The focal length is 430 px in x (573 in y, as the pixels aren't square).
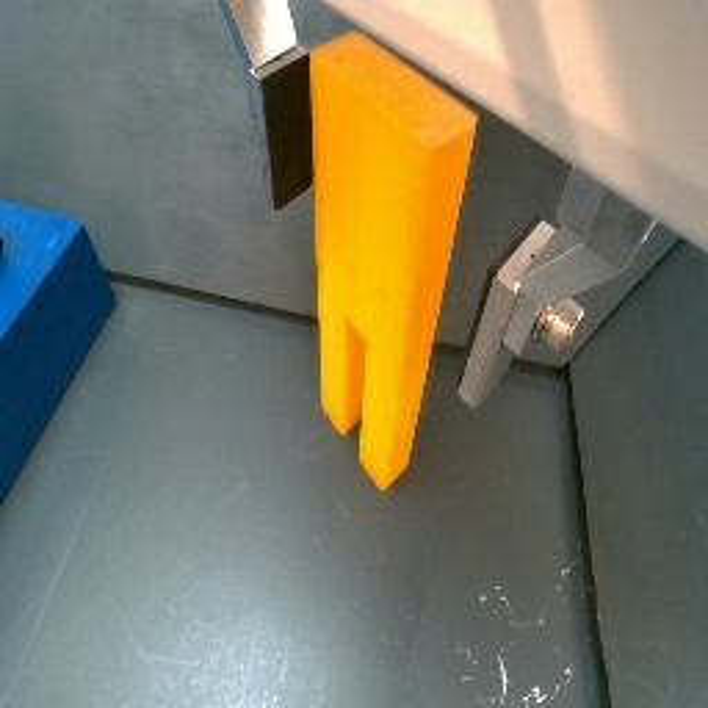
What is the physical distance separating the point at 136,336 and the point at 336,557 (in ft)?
0.54

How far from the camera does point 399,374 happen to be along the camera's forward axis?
16.6 cm

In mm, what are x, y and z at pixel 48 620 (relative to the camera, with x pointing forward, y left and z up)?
(194, 134, -89)

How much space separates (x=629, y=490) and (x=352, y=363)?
0.14 metres

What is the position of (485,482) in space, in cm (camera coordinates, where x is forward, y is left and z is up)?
(23.0, -7.4, -5.0)

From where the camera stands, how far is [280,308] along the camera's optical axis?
0.27m

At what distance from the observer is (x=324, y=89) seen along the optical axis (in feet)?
0.44

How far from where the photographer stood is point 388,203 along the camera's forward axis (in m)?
0.13

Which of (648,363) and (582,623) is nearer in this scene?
(582,623)

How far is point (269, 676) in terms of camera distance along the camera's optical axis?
0.608 ft

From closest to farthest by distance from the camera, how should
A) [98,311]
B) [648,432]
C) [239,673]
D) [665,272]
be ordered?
[239,673] < [648,432] < [665,272] < [98,311]

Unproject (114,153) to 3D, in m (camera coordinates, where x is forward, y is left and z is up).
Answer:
(0.275, 0.148, 0.098)

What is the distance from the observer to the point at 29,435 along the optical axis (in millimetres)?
230

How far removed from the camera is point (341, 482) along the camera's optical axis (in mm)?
229

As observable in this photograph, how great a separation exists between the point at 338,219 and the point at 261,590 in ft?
0.44

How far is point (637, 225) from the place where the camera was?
8.1 centimetres

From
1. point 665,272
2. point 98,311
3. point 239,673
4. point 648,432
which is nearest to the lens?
point 239,673

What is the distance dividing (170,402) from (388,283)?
0.16 m

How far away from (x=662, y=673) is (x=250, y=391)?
0.21 meters

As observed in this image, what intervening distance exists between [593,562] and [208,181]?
0.26 meters

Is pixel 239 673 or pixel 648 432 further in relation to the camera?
pixel 648 432

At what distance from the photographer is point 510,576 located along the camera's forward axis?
8.15 inches

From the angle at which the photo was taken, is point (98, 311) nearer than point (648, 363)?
No
